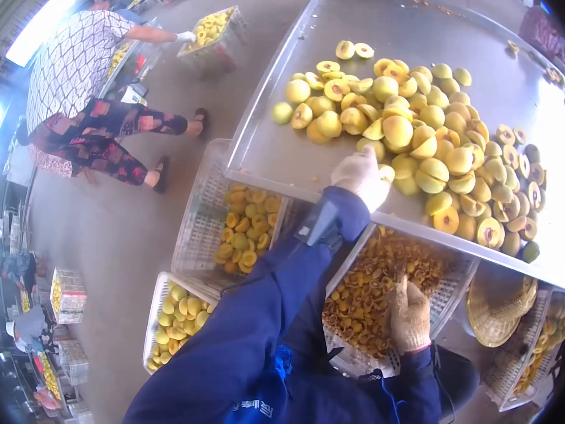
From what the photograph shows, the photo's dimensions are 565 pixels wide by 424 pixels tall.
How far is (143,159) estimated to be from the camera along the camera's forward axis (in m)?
1.35

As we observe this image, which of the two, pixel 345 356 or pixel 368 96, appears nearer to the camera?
pixel 368 96

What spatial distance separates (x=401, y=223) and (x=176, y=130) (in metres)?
1.03

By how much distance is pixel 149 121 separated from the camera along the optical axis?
2.524 ft

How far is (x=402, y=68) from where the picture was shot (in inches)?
17.53

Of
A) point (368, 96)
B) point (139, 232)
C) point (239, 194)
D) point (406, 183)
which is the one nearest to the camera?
point (406, 183)

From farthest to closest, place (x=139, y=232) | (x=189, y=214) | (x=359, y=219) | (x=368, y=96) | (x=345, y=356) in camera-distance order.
(x=139, y=232)
(x=189, y=214)
(x=345, y=356)
(x=368, y=96)
(x=359, y=219)

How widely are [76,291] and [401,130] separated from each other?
89.14 inches

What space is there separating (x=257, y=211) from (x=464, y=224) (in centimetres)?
74.2

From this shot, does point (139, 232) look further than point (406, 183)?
Yes

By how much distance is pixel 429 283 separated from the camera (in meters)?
0.61

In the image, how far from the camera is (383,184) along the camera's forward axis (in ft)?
1.27

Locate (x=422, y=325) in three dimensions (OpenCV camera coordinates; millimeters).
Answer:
(246, 197, 294)

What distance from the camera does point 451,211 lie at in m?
0.37

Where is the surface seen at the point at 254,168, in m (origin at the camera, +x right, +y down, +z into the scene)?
(-0.069, -0.109, 0.547)

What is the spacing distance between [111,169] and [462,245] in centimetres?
131.9

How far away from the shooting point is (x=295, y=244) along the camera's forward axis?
322 mm

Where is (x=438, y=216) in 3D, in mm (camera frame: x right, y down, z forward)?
(320, 10, 374)

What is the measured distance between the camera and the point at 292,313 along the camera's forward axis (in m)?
0.32

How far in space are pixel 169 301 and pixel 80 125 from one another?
0.73 m

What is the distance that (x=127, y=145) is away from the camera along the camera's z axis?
4.890 ft

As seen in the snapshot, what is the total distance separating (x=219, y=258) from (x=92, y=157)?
0.76 metres
